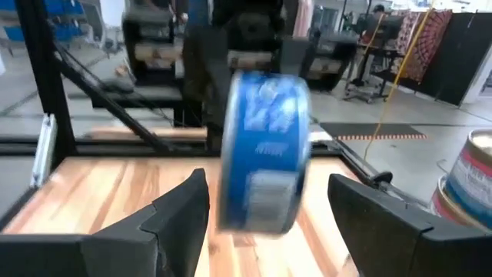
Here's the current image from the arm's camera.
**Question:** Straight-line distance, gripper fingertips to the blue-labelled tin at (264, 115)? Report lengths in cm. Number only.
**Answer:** 3.0

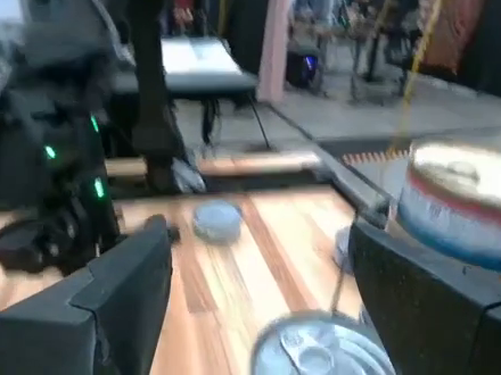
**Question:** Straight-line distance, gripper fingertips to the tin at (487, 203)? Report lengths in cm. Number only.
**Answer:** 13.9

